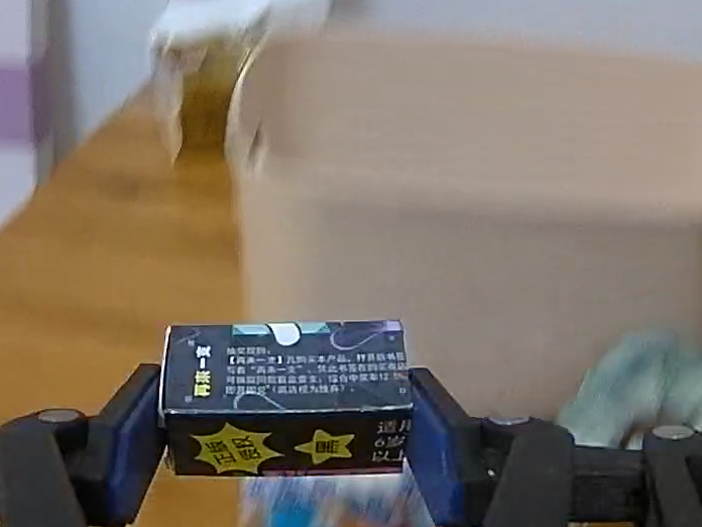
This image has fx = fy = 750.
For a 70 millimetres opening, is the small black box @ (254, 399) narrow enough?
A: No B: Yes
B: Yes

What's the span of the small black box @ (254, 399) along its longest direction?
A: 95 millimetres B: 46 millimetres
B: 46 millimetres

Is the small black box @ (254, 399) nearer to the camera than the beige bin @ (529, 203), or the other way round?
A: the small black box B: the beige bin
A: the small black box

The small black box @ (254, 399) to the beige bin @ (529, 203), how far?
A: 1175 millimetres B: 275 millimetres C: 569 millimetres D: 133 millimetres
D: 133 millimetres

